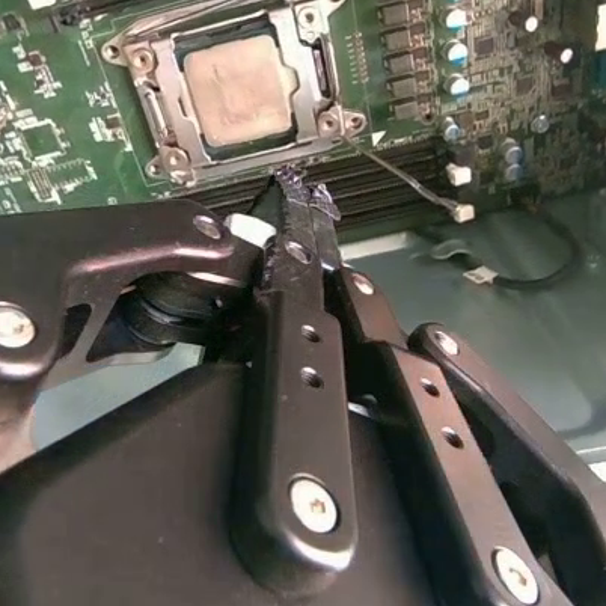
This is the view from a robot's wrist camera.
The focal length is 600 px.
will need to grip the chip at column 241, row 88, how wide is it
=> It measures about 0.045 m.
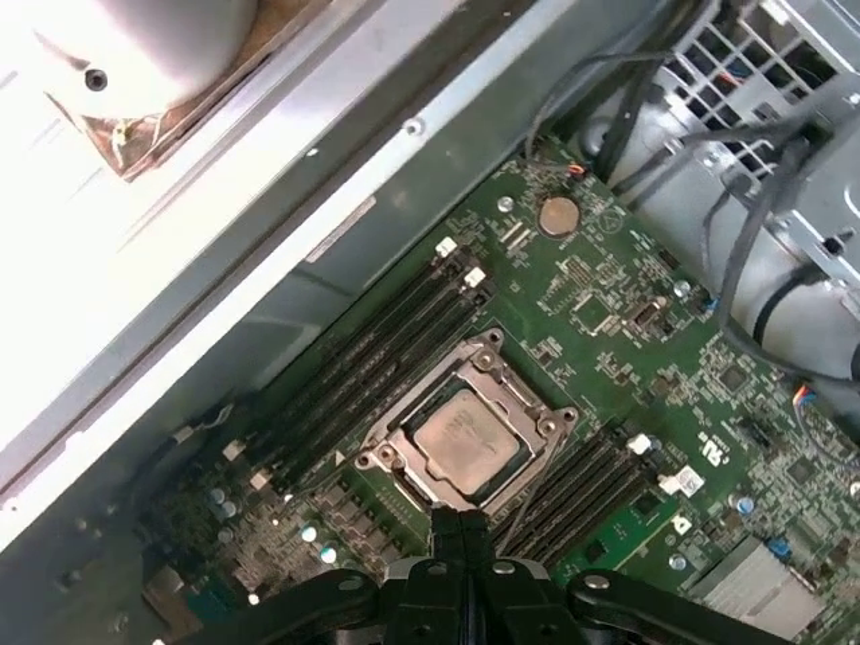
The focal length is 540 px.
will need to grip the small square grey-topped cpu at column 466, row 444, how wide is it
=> It measures about 0.043 m.
